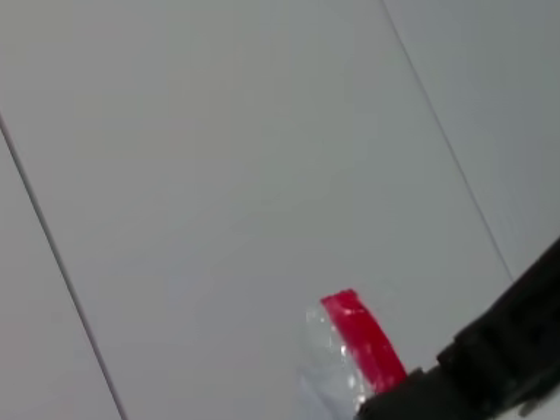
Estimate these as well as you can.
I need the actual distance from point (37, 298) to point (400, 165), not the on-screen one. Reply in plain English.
About 0.306m apart.
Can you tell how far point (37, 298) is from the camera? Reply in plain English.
It's about 0.444m away.
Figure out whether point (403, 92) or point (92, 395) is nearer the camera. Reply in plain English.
It looks like point (92, 395) is nearer.
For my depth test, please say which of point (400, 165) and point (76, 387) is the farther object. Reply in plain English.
Point (400, 165), by depth.
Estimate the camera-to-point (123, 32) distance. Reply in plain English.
Roughly 0.515m from the viewpoint.
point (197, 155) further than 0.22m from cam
yep
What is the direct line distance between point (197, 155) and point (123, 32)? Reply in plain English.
Straight line: 0.085m.
